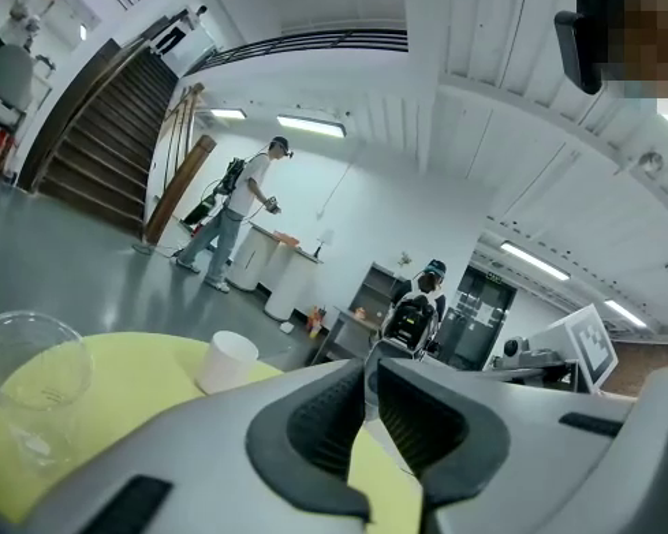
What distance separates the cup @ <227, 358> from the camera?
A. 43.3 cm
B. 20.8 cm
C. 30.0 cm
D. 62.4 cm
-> C.
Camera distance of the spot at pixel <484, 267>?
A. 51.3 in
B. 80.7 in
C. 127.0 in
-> C.
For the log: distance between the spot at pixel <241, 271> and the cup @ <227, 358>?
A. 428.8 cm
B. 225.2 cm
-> B.
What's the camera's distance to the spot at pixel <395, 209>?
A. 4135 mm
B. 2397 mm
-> B.
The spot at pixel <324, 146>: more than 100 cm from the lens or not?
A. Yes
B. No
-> A.
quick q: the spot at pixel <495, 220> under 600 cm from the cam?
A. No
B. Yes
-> B.
